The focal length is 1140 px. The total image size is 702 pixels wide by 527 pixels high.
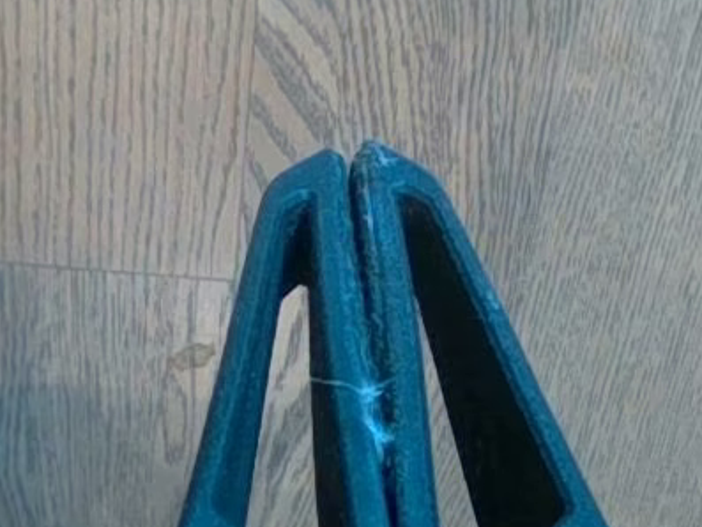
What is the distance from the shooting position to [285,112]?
46.4 cm

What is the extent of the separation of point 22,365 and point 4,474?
63 mm

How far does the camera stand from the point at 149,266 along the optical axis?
0.492 metres

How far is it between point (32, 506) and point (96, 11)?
248mm

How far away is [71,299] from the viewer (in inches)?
19.61

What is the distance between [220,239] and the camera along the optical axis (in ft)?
1.601

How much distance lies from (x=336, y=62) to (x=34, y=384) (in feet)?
0.673

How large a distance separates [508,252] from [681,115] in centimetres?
8.9

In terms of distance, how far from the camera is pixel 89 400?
20.53 inches

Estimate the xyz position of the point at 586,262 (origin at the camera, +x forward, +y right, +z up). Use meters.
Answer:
(0.496, 0.099, 0.000)

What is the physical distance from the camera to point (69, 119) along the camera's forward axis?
0.462 meters

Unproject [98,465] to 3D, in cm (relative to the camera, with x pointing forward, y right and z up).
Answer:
(53.7, -12.2, -9.7)

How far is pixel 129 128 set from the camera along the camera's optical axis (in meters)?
0.464

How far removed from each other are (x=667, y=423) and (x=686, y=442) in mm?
15

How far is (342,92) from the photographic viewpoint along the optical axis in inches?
18.15

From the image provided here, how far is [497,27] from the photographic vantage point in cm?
45.1

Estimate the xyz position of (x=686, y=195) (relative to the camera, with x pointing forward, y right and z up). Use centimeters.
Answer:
(48.5, 13.8, 2.8)
